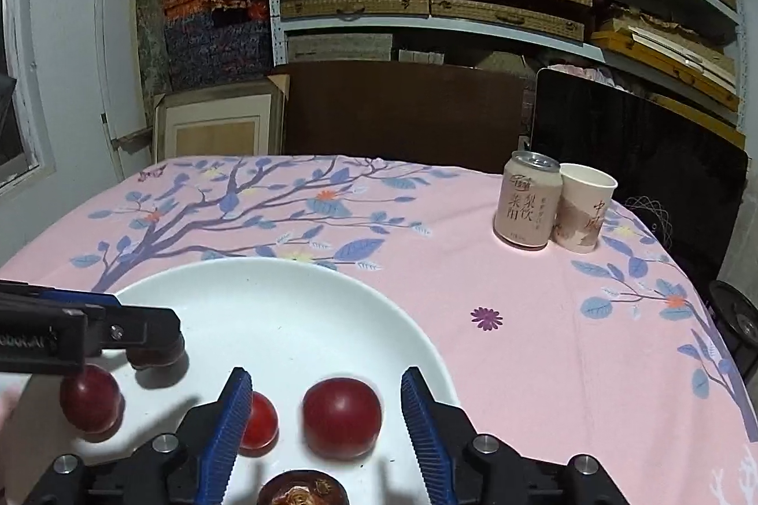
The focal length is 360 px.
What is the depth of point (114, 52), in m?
1.055
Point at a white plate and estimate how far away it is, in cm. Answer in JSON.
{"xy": [295, 323], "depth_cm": 24.3}
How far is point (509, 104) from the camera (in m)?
0.948
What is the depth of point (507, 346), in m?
0.230
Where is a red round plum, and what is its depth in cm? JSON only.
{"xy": [89, 396], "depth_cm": 15.7}
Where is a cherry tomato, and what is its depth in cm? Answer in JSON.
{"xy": [343, 415], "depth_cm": 14.9}
